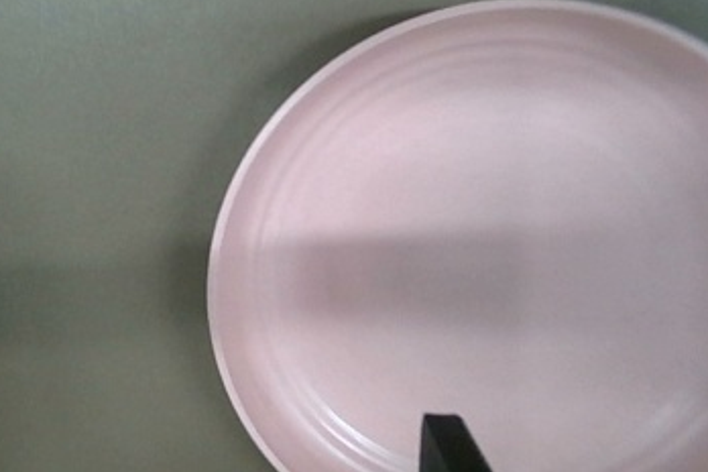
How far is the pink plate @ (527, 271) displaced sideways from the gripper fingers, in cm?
Right: 11.3 cm
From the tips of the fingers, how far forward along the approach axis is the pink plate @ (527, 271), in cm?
11.8 cm
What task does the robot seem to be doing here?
It seems to be positioned over a plate, perhaps to pick it up or place something on it.
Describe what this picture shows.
An empty pale pink plate with a raised rim sits on a plain grey-green surface, with a shadow across it and a dark gripper tip at the bottom edge.
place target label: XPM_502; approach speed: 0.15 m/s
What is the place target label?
XPM_502
